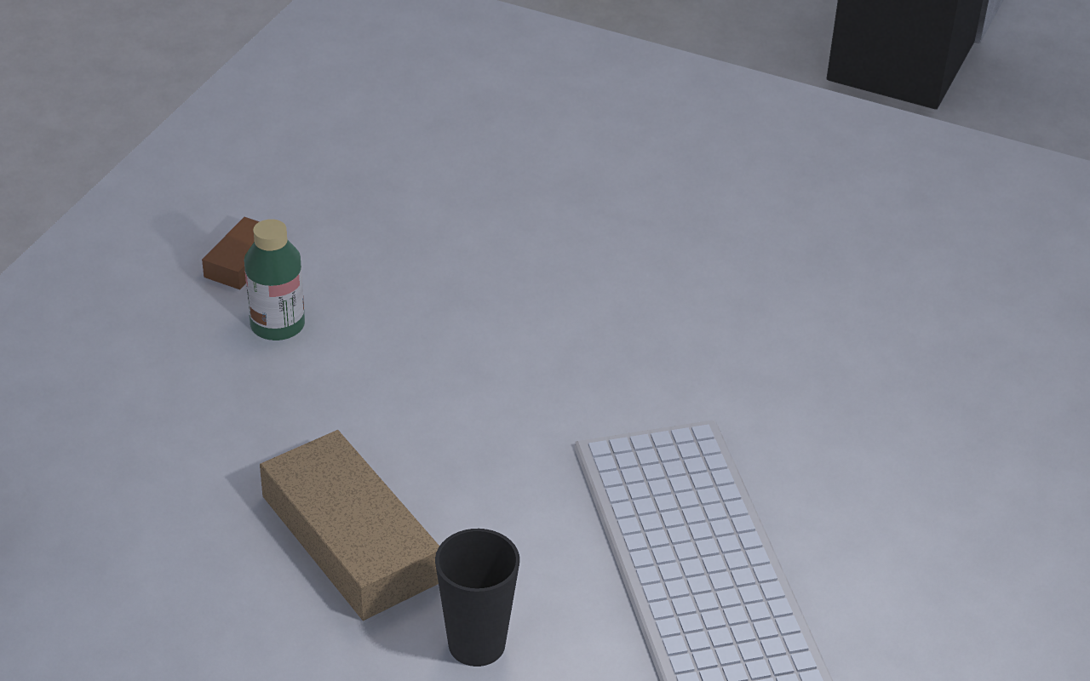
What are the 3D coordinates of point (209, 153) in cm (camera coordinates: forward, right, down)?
(208.2, -35.1, -19.6)

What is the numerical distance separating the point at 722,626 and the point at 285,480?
0.384 meters

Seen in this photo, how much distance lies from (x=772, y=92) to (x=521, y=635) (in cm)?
82.9

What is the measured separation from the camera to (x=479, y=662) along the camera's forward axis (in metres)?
1.574

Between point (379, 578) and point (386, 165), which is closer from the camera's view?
point (379, 578)

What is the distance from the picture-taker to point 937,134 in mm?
2143

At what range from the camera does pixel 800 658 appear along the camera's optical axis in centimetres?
157.1

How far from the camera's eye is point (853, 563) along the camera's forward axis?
167.1 cm

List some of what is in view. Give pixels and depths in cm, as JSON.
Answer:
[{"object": "bottle", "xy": [274, 283], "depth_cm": 181.8}, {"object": "box", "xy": [350, 523], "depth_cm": 163.3}]

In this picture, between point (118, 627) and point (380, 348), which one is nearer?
point (118, 627)

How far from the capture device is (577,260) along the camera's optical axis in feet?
6.449

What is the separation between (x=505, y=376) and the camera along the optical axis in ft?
6.019

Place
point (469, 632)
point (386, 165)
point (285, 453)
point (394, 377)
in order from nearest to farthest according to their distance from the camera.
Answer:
1. point (469, 632)
2. point (285, 453)
3. point (394, 377)
4. point (386, 165)

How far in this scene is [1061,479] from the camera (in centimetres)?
175.3

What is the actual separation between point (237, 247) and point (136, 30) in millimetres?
1617

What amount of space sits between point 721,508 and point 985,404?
0.298 metres

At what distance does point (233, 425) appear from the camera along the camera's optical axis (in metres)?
1.777

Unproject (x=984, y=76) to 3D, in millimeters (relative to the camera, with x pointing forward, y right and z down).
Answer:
(3396, 752, -452)
